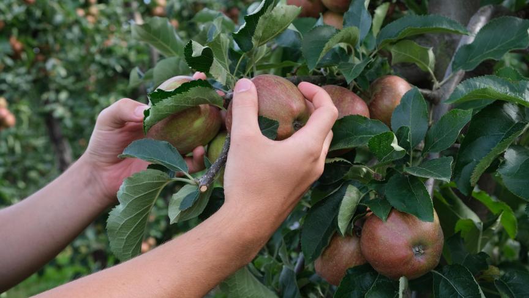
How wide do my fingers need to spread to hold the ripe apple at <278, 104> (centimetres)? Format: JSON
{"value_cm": 7.1}
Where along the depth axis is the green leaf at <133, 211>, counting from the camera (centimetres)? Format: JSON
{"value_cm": 82.0}
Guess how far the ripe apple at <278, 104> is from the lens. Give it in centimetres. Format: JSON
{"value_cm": 79.6}
